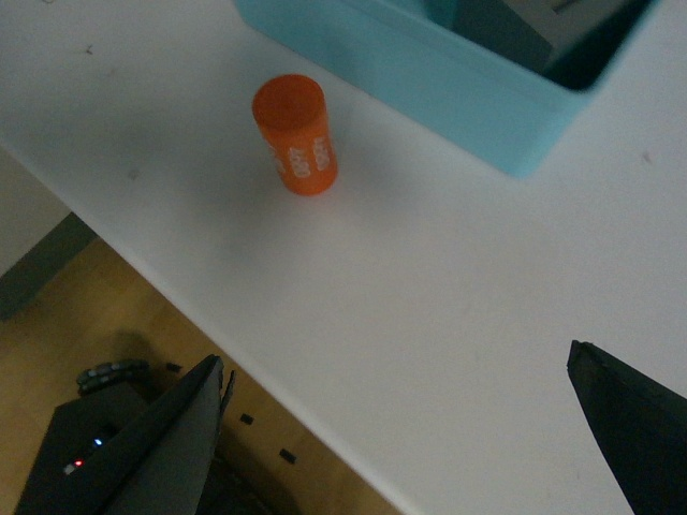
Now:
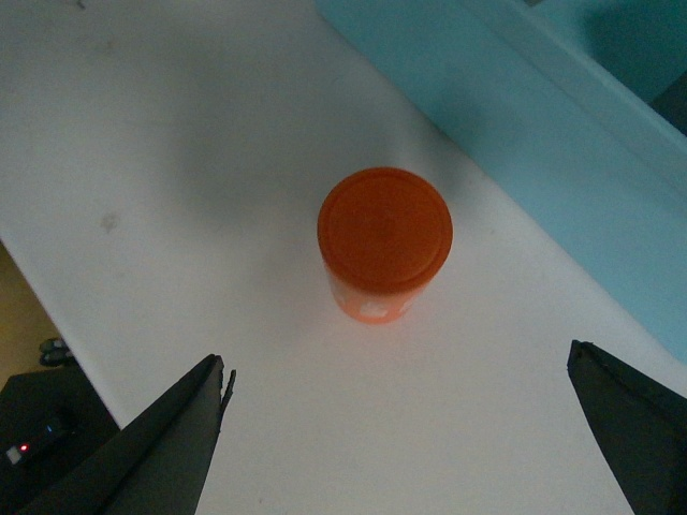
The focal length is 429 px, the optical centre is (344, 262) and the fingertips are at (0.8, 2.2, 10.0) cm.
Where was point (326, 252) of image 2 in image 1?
[259, 119]
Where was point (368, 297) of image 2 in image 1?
[288, 139]
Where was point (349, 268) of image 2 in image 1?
[273, 123]
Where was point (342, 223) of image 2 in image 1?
[264, 103]
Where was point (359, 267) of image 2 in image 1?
[278, 121]
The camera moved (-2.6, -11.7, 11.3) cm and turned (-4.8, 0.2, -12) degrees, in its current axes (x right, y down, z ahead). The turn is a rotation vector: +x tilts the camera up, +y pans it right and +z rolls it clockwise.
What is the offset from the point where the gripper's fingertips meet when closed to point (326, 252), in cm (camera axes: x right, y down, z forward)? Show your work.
Match in image 1: (259, 119)
Lens distortion: small
Corrected for the turn = (259, 119) rotated by (4.8, -0.2, 12) degrees = (291, 63)
Shift in y = 63 - 252 = -189 px
Pixels from centre = 63 - 262 = -199 px
Depth = (focal length * move down - pixels from centre * move ahead) / shift = (429 * (-11.7) - (-199) * 11.3) / (-189) = (-5019.3 - (-2248.7)) / (-189) = -2770.6 / (-189) = 14.7 cm
Right of the camera = (x - centre x) * depth / focal length = (326 - 344) * 14.7 / 429 = -0.6 cm
Down from the camera = (y - centre y) * depth / focal length = (252 - 262) * 14.7 / 429 = -0.3 cm
Offset = (right, down, depth) - fingertips = (-0.6, -0.3, 14.7) - (0.8, 2.2, 10.0) = (-1.4, -2.5, 4.7) cm
Would the fingertips close on that exact spot? no
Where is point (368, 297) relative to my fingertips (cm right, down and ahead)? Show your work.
Match in image 1: (288, 139)
Lens distortion: small
Corrected for the turn = (288, 139) rotated by (4.8, -0.2, 12) degrees = (316, 90)
Shift in y = 90 - 297 = -207 px
Pixels from centre = 90 - 262 = -172 px
Depth = (focal length * move down - pixels from centre * move ahead) / shift = (429 * (-11.7) - (-172) * 11.3) / (-207) = (-5019.3 - (-1943.6)) / (-207) = -3075.7 / (-207) = 14.9 cm
Right of the camera = (x - centre x) * depth / focal length = (368 - 344) * 14.9 / 429 = 0.8 cm
Down from the camera = (y - centre y) * depth / focal length = (297 - 262) * 14.9 / 429 = 1.2 cm
Offset = (right, down, depth) - fingertips = (0.8, 1.2, 14.9) - (0.8, 2.2, 10.0) = (0.0, -1.0, 4.9) cm
Would the fingertips close on that exact spot? no
